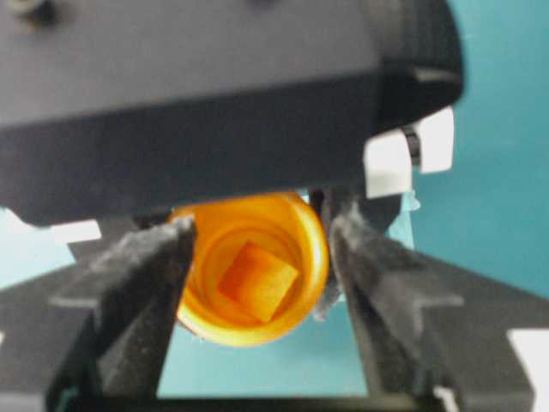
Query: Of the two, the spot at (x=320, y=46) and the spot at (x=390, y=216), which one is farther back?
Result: the spot at (x=390, y=216)
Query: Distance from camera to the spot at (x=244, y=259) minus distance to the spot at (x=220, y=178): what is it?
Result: 4.6 inches
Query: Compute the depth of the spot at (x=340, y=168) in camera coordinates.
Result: 3.6 inches
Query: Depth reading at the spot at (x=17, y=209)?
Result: 3.5 inches
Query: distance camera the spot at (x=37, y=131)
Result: 3.0 inches
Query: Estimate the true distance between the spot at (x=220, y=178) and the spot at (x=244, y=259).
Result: 4.7 inches
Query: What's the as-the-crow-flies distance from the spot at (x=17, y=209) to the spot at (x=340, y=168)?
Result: 2.1 inches
